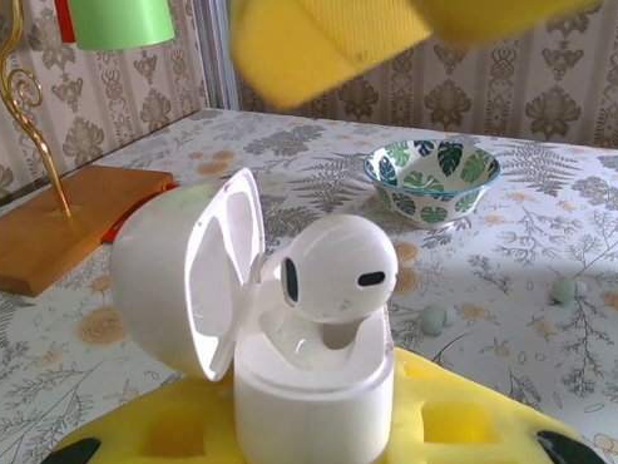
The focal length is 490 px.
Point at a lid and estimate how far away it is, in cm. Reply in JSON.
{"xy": [187, 253], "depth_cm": 5.7}
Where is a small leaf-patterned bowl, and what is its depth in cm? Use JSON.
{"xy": [441, 195], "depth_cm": 40.2}
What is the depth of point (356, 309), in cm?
6.8
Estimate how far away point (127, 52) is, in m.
0.70
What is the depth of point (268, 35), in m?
0.09
